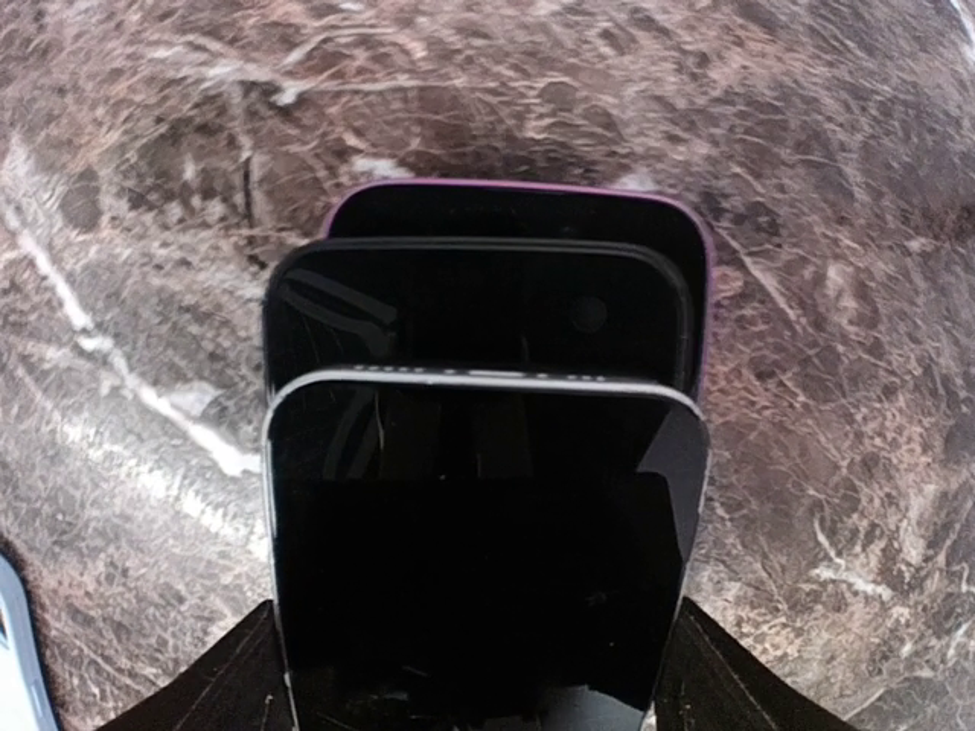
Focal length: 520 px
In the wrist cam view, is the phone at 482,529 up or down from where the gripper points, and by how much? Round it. 3 cm up
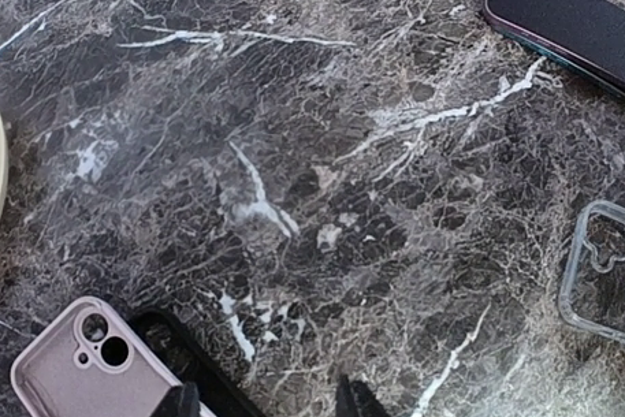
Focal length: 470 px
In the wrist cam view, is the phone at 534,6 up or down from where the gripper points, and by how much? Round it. 7 cm up
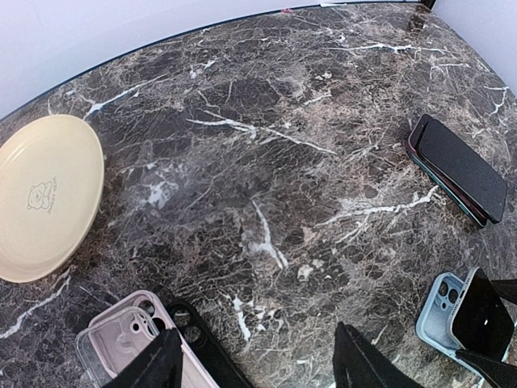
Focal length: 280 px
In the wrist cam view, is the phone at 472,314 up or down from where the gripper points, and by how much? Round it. 9 cm down
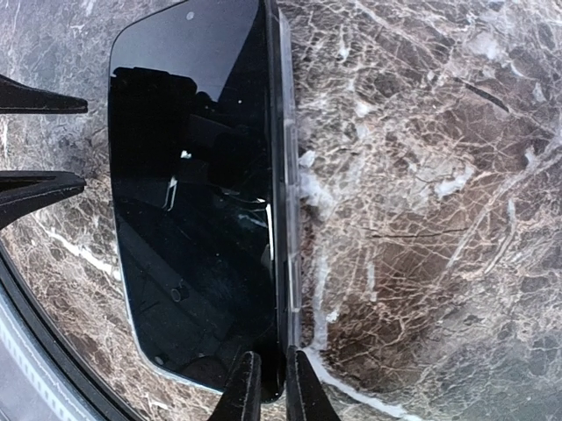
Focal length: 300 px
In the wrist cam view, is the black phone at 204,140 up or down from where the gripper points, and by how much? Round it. 7 cm up
